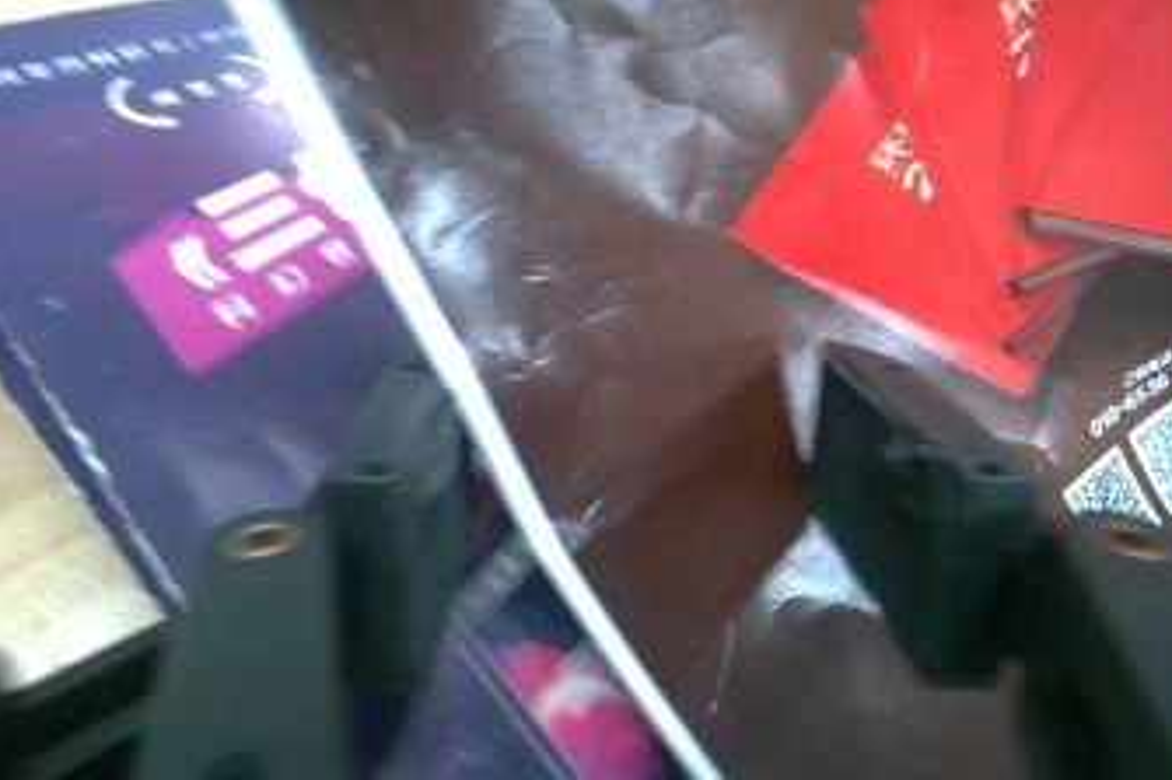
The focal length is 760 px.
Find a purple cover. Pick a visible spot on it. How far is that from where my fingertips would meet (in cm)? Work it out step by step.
Where the fingertips would meet: at (628, 410), depth ≈ 11.4 cm
Purple cover: at (148, 239), depth ≈ 11.8 cm
Forward = object depth - fingertip depth = 11.8 - 11.4 = 0.4 cm
Right of the fingertips ≈ -7.4 cm
Down from the fingertips ≈ -2.6 cm
Distance = √(forward² + right² + down²) = √(0.4² + (-7.4)² + (-2.6)²) = 7.9 cm
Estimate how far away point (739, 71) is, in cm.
10.0
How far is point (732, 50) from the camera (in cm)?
9.9
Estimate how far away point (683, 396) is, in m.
0.098
